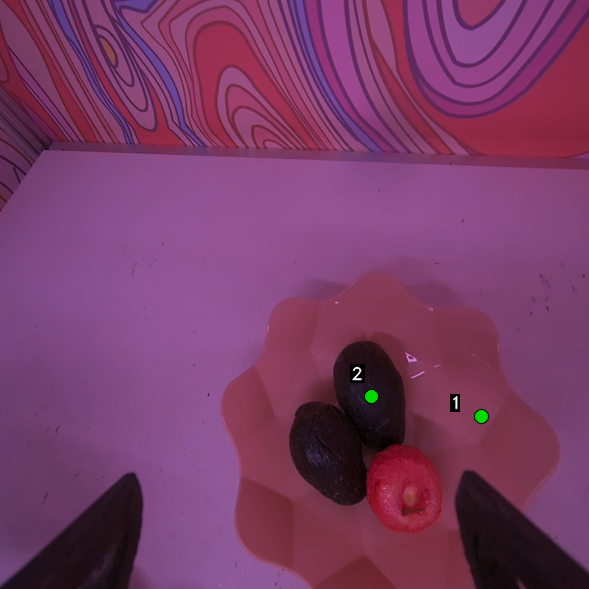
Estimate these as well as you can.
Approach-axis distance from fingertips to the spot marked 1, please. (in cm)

14.8

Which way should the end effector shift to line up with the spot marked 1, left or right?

right

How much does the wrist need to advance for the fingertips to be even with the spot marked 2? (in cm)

15.3

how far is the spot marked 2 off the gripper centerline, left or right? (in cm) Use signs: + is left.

-6.6

